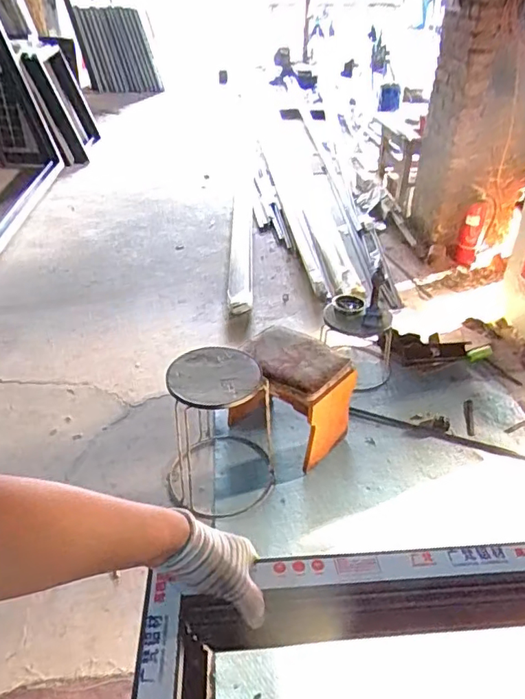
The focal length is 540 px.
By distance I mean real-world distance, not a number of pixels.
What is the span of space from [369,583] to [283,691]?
93.6 centimetres

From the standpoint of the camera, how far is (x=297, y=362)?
1756mm

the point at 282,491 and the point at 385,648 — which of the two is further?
the point at 282,491

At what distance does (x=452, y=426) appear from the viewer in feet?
6.596

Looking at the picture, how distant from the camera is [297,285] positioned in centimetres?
286.8

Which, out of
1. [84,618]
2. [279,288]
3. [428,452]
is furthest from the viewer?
[279,288]

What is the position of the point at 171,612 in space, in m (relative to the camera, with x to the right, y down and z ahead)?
(-0.088, 0.256, 0.528)

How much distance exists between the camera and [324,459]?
6.214 feet

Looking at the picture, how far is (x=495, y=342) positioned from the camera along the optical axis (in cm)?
245.7

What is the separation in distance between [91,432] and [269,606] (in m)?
1.578

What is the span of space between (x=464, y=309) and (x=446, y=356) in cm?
54.5

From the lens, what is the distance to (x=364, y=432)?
1983 millimetres

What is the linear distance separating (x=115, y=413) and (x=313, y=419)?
0.796 metres

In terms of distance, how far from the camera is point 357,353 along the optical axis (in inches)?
92.29

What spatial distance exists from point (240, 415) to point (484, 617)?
1530 mm

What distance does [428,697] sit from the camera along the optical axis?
1.270 meters

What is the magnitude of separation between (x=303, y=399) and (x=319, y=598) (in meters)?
1.123

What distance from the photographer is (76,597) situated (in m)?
1.517

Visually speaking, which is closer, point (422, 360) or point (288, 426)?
point (288, 426)

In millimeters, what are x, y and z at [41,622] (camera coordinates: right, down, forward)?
(-593, 734, 1460)

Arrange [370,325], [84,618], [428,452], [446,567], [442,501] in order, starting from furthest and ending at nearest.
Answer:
[370,325]
[428,452]
[442,501]
[84,618]
[446,567]

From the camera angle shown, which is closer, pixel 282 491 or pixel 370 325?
pixel 282 491

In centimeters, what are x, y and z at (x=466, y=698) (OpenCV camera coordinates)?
(47.1, 80.7, 125.5)
